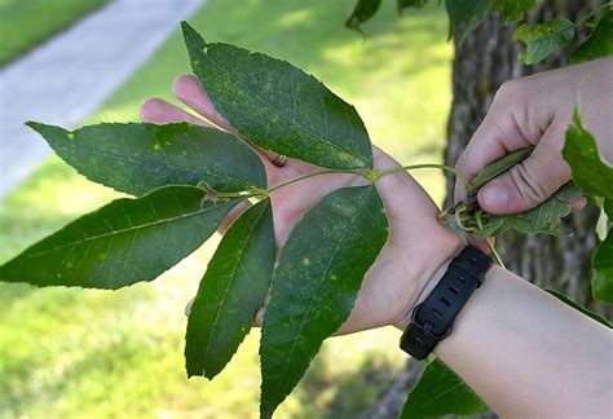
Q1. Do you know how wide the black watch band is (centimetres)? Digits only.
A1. 1.8

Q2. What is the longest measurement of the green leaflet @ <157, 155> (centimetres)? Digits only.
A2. 11.5

